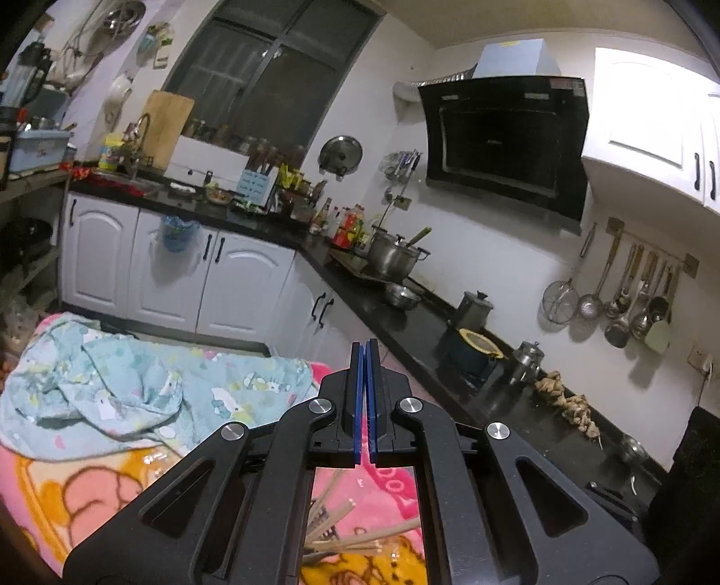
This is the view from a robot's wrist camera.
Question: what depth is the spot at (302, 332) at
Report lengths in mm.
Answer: About 1179mm.

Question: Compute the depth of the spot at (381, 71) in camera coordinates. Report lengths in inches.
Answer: It's 64.1in away.

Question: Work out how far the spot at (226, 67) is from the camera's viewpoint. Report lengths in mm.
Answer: The camera is 1280mm from the spot at (226, 67).

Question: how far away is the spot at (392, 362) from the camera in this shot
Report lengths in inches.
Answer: Roughly 28.4in from the viewpoint.

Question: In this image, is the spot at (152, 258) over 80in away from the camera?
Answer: no

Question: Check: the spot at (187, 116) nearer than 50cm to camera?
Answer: no

